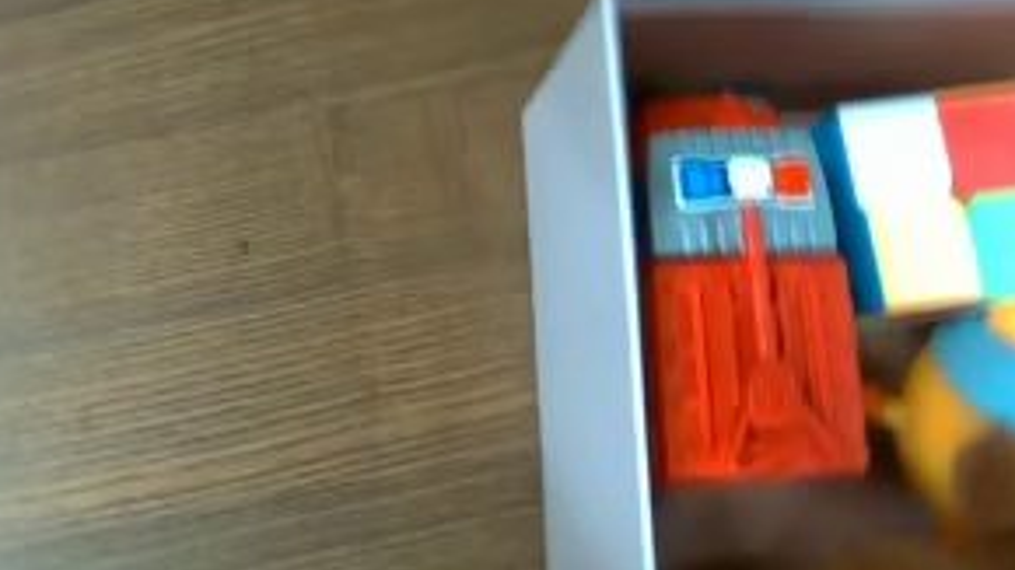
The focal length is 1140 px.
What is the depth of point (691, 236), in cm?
24.3
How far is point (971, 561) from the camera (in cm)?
25.2
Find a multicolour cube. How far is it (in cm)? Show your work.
Location: (932, 159)
Endpoints: (932, 95), (959, 307)
Size in the image = √((959 - 932)² + (307 - 95)²) = 214 px
Real size ≈ 5.1 cm
Depth = focal length × real size / size in the image = 1140 × 5.1 / 214 = 27.2 cm
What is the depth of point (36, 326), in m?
0.304
